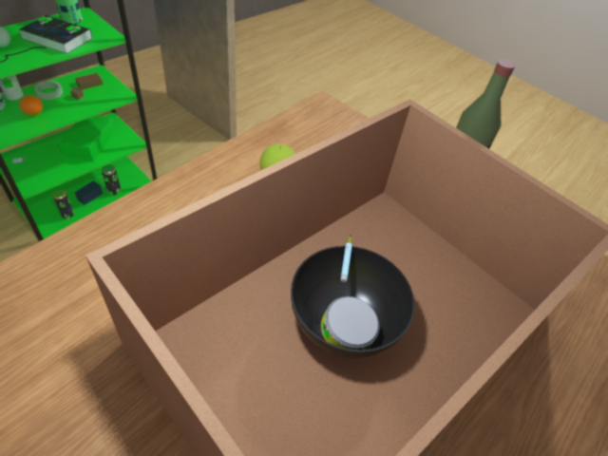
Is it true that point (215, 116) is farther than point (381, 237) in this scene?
Yes

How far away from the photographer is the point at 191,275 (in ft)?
2.298

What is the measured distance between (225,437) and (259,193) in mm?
355

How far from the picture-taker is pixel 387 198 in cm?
98.0

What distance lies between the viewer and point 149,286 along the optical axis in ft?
2.123

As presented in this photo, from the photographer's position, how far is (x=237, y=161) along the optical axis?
1.016 m

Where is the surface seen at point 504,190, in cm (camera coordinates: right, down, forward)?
(32.9, -6.1, 76.1)

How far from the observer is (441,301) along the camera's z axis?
32.19 inches

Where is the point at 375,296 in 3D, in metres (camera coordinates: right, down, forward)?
(0.122, 0.117, 0.790)

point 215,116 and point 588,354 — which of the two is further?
point 215,116

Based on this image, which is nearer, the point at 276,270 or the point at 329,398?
the point at 329,398

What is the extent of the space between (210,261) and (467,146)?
0.462 m

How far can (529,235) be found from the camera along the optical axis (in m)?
0.763

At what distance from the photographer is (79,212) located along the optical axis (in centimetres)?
208.5

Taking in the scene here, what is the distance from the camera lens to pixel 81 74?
1.947 metres

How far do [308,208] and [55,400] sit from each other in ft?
1.567

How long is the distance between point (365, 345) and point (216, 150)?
57.0 cm
